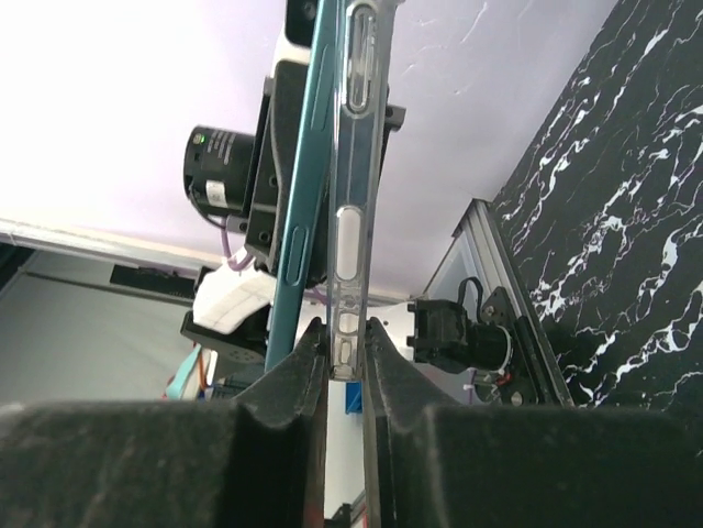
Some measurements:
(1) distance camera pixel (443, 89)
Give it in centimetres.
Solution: 65.7 centimetres
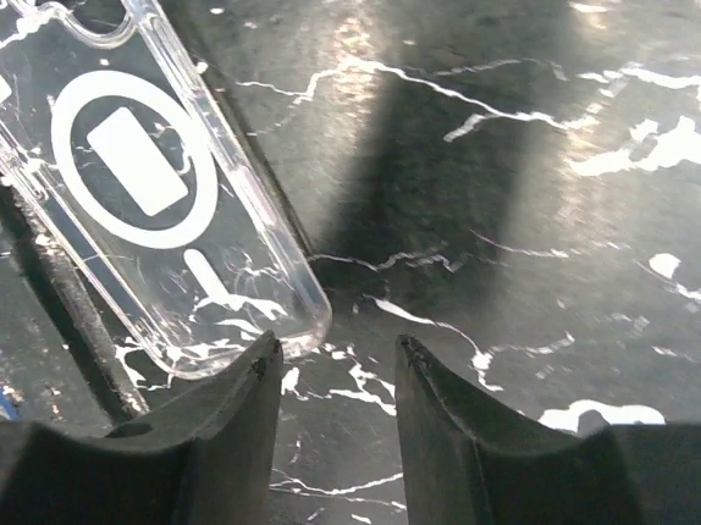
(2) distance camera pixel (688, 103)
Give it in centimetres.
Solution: 10.6 centimetres
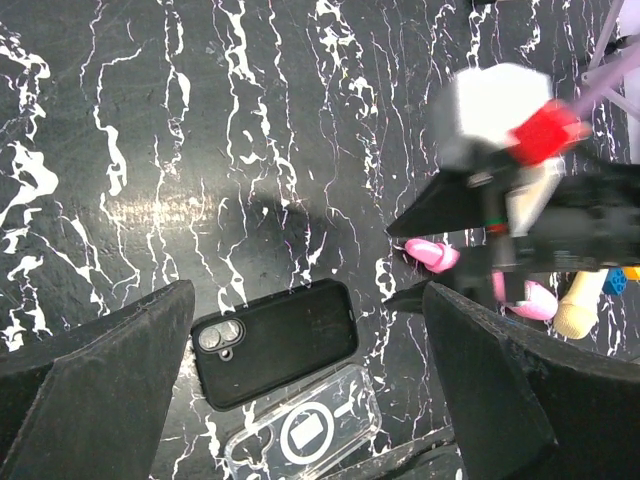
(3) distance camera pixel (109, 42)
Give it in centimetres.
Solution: 29.7 centimetres
